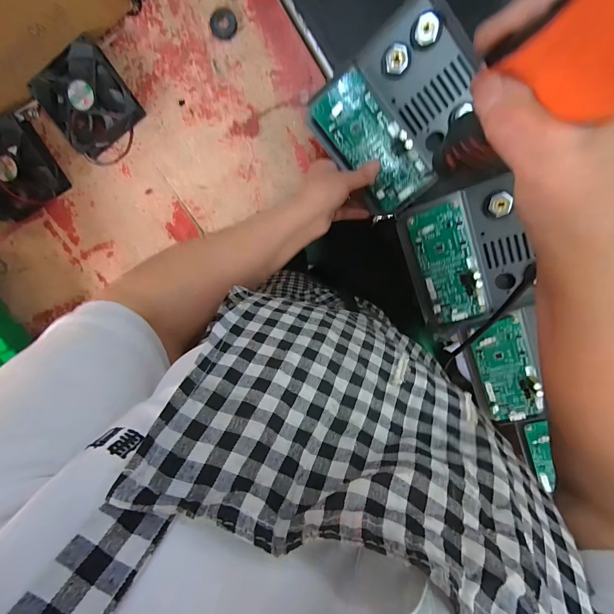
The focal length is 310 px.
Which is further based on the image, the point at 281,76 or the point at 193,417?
the point at 281,76

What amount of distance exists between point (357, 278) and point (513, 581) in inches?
35.53

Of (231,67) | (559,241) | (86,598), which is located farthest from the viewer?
(231,67)

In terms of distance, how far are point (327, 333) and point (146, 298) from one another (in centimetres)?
14.5

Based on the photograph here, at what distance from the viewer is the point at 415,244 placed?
37.9 centimetres

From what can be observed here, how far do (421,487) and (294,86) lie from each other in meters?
0.426

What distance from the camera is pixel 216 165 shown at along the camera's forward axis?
1.300ft

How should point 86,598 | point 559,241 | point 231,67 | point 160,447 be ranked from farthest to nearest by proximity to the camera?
point 231,67, point 559,241, point 160,447, point 86,598

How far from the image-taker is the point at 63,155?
40.0 centimetres

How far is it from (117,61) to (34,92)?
3.94 inches

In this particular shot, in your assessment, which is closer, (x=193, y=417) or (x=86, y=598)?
(x=86, y=598)

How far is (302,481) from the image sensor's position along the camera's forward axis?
140mm

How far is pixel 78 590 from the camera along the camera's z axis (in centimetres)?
9.7

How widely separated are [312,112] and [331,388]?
31.0cm

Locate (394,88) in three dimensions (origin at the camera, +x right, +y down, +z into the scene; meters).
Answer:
(0.096, -0.240, 0.343)

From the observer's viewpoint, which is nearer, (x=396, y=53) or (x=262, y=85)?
(x=396, y=53)

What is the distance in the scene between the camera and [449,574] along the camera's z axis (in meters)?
0.103

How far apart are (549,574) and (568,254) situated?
0.498 feet

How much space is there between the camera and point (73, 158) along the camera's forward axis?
0.397 meters

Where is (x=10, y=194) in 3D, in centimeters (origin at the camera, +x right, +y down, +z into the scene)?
(-37.1, -14.1, 39.2)

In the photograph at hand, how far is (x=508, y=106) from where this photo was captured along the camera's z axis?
12.8cm

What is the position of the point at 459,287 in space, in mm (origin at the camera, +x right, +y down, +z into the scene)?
(189, -24, 386)

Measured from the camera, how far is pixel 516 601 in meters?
0.110
